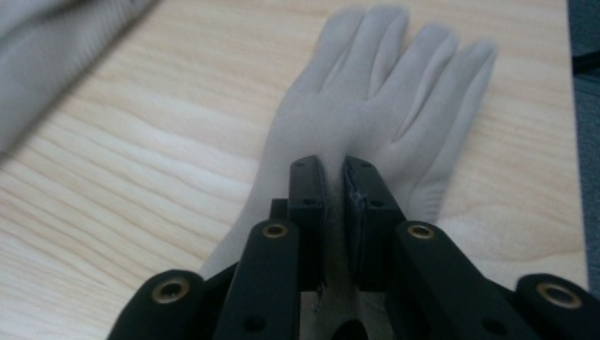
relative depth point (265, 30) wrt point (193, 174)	0.05 m
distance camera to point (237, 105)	0.15 m
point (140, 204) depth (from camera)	0.13 m
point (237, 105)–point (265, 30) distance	0.06 m
